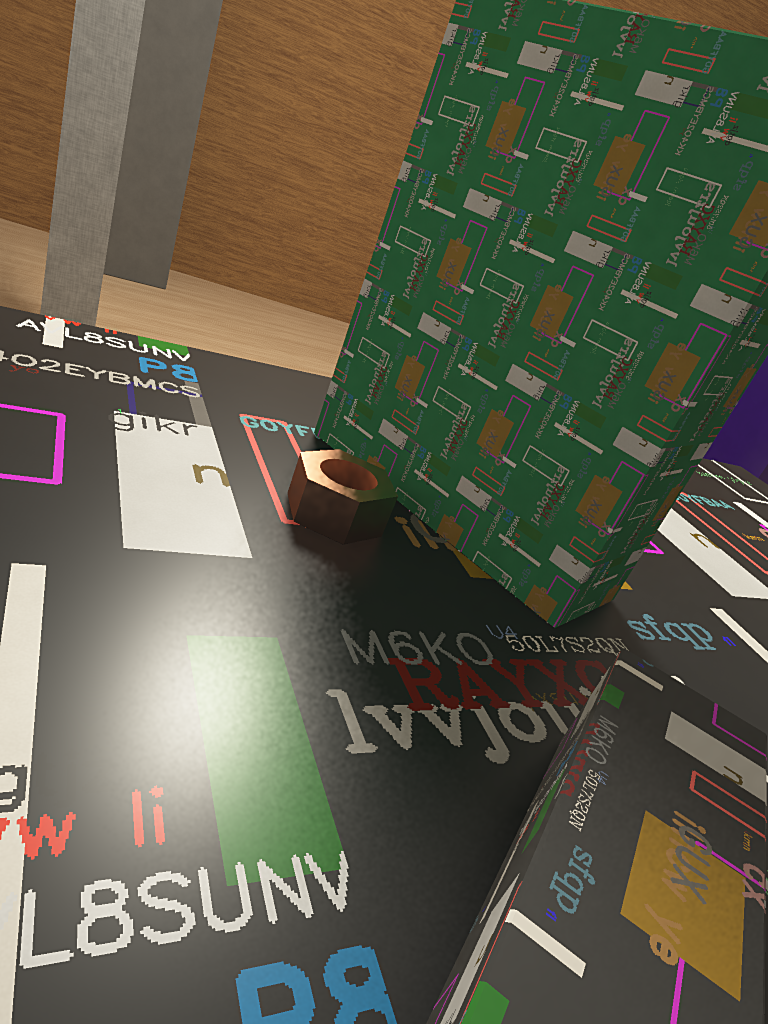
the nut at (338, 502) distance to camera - 10 inches.
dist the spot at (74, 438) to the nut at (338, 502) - 4 inches.
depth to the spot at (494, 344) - 11 inches.
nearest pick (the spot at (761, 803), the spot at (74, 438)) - The spot at (761, 803).
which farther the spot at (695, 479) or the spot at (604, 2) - The spot at (604, 2).
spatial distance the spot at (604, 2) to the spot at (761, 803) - 135 inches.
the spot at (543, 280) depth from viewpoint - 10 inches.
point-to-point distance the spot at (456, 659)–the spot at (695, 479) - 15 inches.
